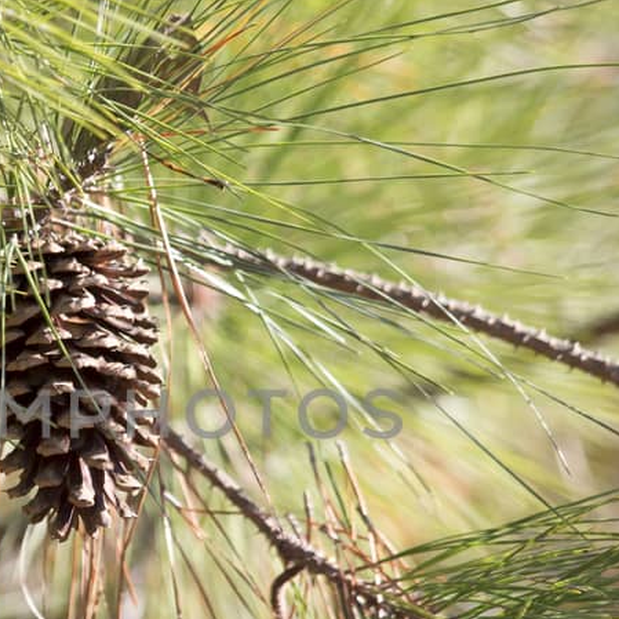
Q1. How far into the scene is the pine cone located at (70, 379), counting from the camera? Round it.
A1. The range from the camera to the pine cone located at (70, 379) is 71 cm.

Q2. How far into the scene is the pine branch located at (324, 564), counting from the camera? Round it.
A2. The range from the camera to the pine branch located at (324, 564) is 77 cm.

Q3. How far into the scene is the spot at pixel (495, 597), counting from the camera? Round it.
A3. The range from the camera to the spot at pixel (495, 597) is 76 cm.

